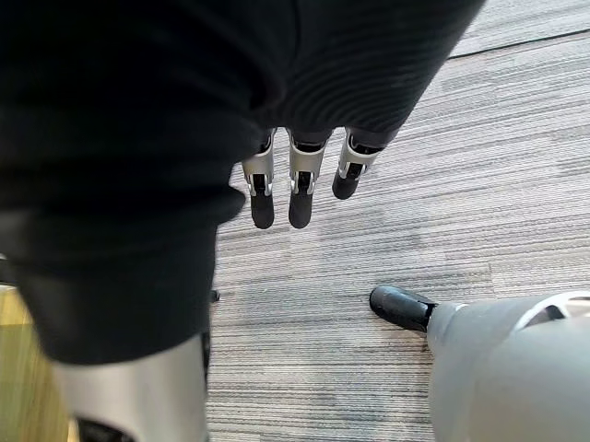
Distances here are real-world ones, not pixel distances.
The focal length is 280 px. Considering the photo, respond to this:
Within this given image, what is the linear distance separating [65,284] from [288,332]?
0.57m

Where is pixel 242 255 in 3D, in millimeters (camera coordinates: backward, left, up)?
(-657, 105, -53)

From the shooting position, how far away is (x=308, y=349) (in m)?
0.56

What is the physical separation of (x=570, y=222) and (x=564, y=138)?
162 millimetres

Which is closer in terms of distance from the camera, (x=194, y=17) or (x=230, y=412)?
(x=194, y=17)

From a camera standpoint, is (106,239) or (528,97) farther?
(528,97)

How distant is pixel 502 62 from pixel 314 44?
75.8 cm

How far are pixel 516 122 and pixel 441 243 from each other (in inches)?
11.09

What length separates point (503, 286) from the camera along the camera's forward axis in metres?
0.48

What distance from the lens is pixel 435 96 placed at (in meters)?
0.60

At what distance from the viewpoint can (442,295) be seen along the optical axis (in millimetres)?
507

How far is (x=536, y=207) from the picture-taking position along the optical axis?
0.49m

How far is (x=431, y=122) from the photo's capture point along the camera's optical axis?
59.0cm

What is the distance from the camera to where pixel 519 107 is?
54.2 centimetres

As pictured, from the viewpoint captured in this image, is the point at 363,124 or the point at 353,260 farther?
the point at 353,260

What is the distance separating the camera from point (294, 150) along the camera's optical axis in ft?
0.39

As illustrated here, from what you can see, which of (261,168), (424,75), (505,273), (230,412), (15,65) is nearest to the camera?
(15,65)

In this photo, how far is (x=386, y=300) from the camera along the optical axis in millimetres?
515

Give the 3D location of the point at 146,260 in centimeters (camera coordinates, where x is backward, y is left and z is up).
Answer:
(-4.8, 2.4, -0.5)

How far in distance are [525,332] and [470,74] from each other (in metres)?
0.64

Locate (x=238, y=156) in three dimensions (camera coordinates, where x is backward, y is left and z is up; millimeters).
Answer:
(-58, 10, 16)

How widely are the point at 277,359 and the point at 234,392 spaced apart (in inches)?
4.69

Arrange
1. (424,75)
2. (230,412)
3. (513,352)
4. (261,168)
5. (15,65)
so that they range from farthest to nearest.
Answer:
1. (230,412)
2. (513,352)
3. (261,168)
4. (424,75)
5. (15,65)
